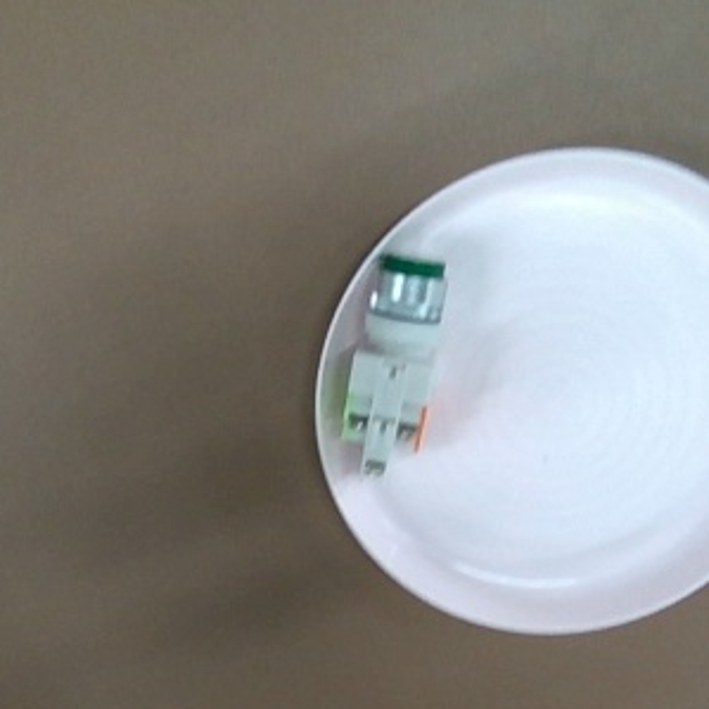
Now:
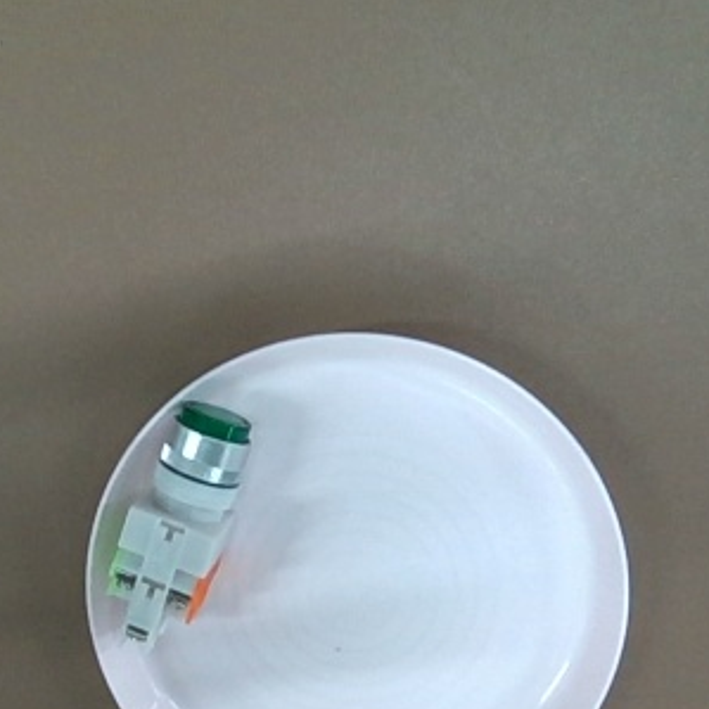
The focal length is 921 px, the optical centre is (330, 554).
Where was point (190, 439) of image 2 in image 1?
[395, 284]
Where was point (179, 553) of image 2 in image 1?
[403, 388]
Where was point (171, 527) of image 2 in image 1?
[393, 366]
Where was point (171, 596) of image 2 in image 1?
[401, 428]
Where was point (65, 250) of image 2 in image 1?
[249, 139]
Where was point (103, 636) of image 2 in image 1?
[341, 477]
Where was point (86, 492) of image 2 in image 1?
[299, 357]
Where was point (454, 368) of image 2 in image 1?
[622, 172]
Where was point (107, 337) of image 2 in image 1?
[299, 212]
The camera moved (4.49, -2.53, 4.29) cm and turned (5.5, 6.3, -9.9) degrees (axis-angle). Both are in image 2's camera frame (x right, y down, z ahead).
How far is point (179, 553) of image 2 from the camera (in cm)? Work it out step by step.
Same point in image 1: (403, 388)
Lens distortion: small
Corrected for the turn = (403, 388) rotated by (-5.5, -6.3, 9.9) degrees = (321, 484)
Parallax in x = 321 − 179 = 142 px
Pixels from centre = 321 − 330 = -9 px
Depth = (focal length × move right − pixels from centre × move ahead) / parallax = (921 × 4.49 − (-9) × 4.29) / 142 = (4135.29 − (-38.61)) / 142 = 4173.9 / 142 = 29.4 cm
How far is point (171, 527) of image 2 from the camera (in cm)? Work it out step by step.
Same point in image 1: (393, 366)
Lens distortion: small
Corrected for the turn = (393, 366) rotated by (-5.5, -6.3, 9.9) degrees = (315, 461)
Parallax in x = 315 − 171 = 144 px
Pixels from centre = 315 − 330 = -15 px
Depth = (focal length × move right − pixels from centre × move ahead) / parallax = (921 × 4.49 − (-15) × 4.29) / 144 = (4135.29 − (-64.35)) / 144 = 4199.64 / 144 = 29.2 cm
